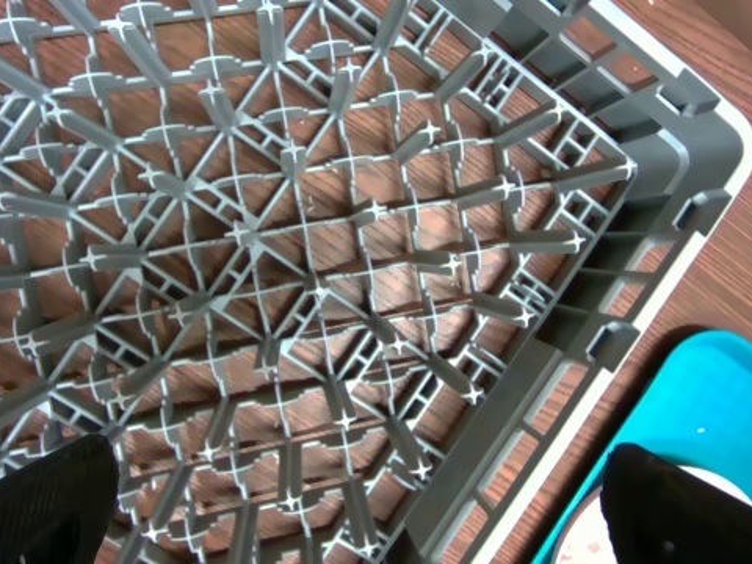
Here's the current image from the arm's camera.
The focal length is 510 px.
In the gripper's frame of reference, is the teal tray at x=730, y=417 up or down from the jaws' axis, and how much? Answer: 21.0 centimetres down
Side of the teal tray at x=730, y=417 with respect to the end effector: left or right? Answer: right
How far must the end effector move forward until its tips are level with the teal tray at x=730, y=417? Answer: 25.5 centimetres
